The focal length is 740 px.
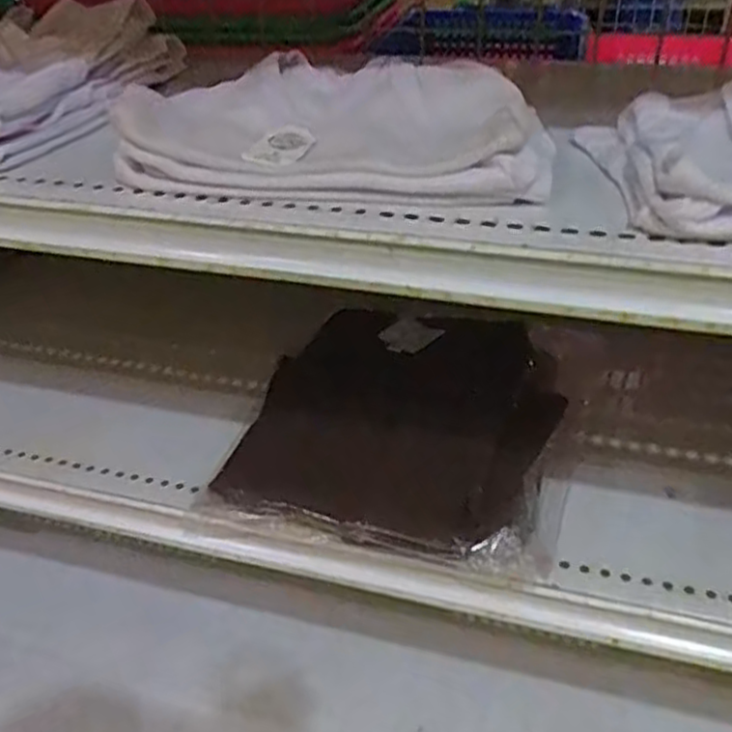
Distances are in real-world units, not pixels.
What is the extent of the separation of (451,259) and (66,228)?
21.4cm

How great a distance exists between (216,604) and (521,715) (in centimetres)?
34.2

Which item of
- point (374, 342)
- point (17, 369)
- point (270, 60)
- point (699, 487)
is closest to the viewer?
point (270, 60)

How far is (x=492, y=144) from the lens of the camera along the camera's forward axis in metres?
0.348

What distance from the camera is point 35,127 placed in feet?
1.509

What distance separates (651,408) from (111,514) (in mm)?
439

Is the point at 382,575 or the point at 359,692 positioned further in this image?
the point at 359,692

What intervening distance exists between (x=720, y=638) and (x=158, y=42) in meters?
0.579

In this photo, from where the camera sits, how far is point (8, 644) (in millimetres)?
787

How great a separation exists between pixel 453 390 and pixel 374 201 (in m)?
0.225

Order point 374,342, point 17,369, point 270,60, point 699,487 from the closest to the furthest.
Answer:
point 270,60 < point 699,487 < point 374,342 < point 17,369

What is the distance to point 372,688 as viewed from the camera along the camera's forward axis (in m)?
0.705

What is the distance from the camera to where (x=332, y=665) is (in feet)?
2.372

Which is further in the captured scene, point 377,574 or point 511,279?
point 377,574

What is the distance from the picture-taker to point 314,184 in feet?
1.241

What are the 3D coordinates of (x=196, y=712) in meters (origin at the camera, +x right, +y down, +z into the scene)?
(-0.163, 0.333, 0.712)

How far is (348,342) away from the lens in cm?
60.0

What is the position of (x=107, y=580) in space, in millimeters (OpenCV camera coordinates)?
(-299, 249, 859)

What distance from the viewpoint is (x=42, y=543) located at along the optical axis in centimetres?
88.8

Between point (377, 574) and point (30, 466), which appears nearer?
point (377, 574)

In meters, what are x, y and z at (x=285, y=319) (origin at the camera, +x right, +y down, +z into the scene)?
(-0.079, -0.046, 0.725)

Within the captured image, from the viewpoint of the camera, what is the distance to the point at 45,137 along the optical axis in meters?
0.466

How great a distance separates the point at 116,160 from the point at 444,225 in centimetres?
18.0
